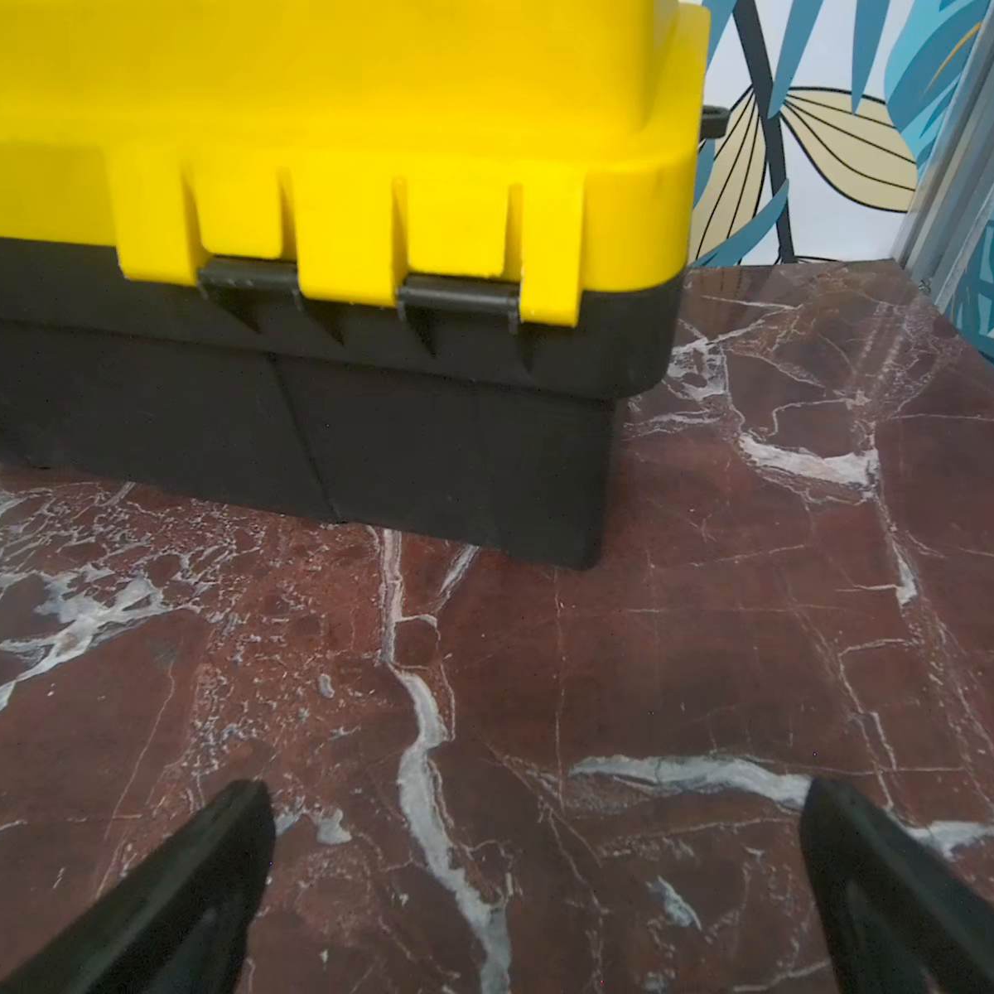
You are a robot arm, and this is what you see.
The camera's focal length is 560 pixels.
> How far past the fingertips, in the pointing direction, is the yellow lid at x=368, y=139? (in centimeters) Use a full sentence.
Moving straight along its axis, the tool tip reaches the level of the yellow lid at x=368, y=139 after 8.0 cm.
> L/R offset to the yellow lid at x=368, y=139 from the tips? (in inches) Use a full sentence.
Lining my fingers up with the yellow lid at x=368, y=139 takes a sideways move of 1.5 in to the left.
